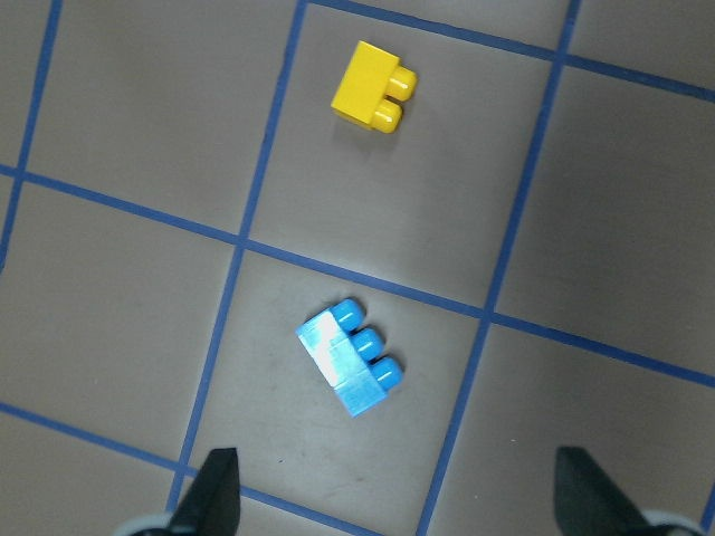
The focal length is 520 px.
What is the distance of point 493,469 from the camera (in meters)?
0.504

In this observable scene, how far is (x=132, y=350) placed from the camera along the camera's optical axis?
1.742ft

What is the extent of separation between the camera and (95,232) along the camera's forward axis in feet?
1.708

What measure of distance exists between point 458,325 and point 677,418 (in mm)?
218

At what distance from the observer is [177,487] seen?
1.776 feet

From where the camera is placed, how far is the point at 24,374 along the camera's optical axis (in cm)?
54.6

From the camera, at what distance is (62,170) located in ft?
1.696

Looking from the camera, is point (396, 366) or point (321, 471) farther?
point (321, 471)

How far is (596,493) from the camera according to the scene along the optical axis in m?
0.118

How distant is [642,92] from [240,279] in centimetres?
40.5

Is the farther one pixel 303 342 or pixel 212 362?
pixel 212 362

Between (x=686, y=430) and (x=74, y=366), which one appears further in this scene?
(x=74, y=366)

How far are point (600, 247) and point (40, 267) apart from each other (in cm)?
54.7

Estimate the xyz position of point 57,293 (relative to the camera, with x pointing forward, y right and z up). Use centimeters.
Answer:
(53.2, -31.5, -2.7)

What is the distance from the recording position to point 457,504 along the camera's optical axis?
1.676ft

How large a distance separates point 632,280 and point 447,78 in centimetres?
24.9

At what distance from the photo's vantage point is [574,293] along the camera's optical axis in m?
0.480

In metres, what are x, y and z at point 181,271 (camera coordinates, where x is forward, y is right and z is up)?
(0.517, -0.183, -0.005)

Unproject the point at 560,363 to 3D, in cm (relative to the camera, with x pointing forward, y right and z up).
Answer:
(48.8, 18.1, -9.0)

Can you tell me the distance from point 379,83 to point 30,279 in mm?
403

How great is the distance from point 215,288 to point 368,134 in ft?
0.692
